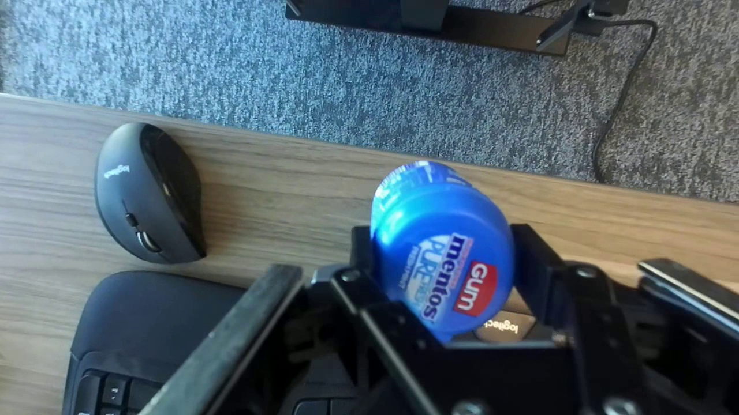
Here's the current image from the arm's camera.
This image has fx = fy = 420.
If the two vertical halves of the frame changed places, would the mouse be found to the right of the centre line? yes
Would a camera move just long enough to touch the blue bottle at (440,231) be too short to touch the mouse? yes
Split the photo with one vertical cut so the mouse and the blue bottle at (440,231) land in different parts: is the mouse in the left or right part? left
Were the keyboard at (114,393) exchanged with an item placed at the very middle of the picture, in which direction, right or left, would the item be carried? left
